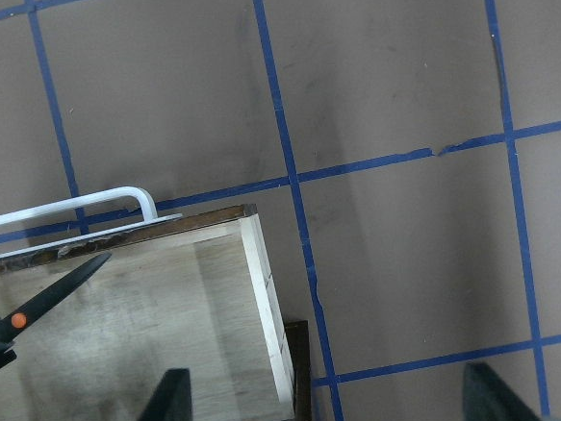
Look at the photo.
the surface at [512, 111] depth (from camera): 46.6 centimeters
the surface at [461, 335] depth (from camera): 49.9 centimeters
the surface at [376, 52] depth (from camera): 46.7 centimeters
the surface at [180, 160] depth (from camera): 49.4 centimeters
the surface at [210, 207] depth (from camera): 49.9 centimeters
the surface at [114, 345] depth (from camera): 37.1 centimeters
